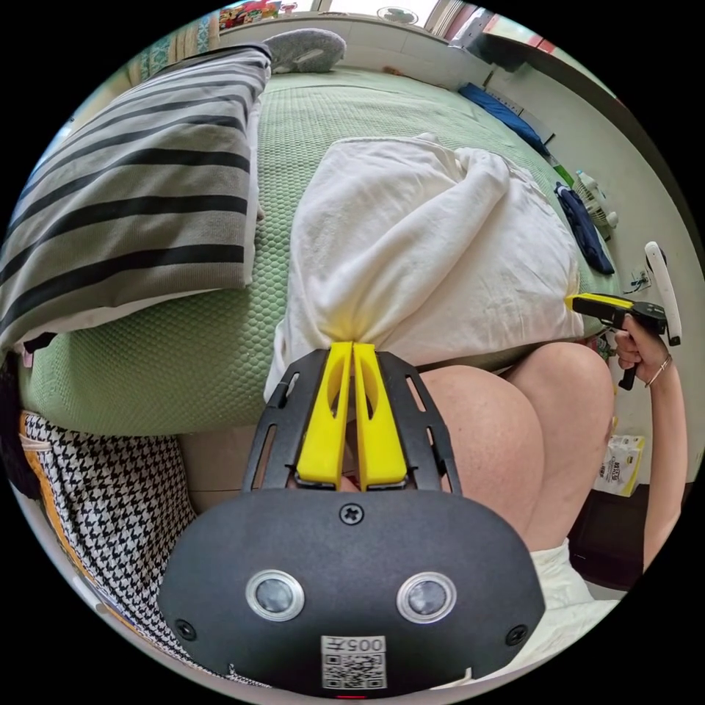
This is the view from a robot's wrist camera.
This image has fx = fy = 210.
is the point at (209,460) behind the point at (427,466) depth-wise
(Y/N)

Y

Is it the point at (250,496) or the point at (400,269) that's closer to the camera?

point at (250,496)

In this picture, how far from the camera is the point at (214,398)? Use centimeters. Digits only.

14

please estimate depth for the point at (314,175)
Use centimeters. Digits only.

15

